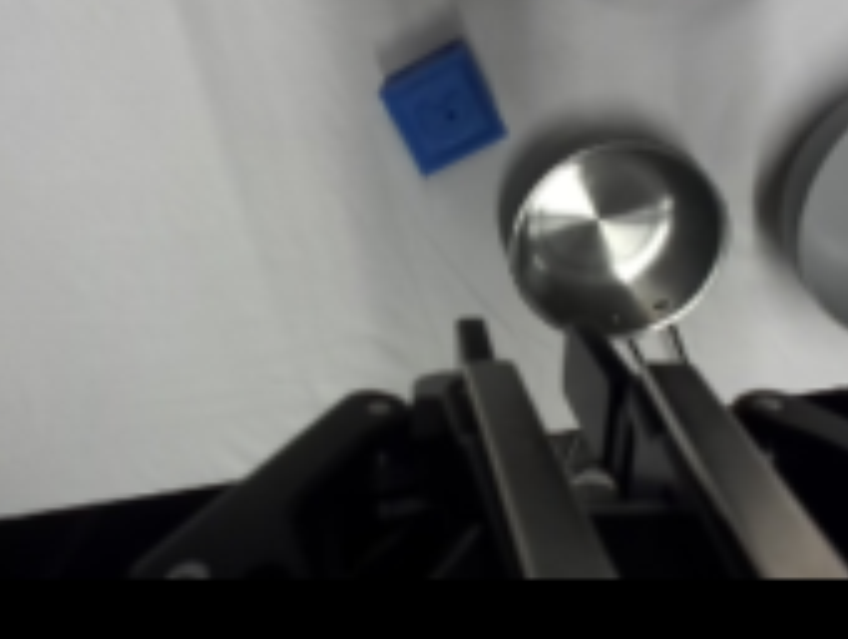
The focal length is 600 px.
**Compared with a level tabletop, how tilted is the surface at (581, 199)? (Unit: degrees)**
2

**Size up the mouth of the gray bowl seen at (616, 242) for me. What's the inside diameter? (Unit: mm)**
128

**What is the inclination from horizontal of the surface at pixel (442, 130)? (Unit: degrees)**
2

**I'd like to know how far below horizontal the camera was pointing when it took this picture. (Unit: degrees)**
62

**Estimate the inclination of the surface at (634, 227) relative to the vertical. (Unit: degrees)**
88

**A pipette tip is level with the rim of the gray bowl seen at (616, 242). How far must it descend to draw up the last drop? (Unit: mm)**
36

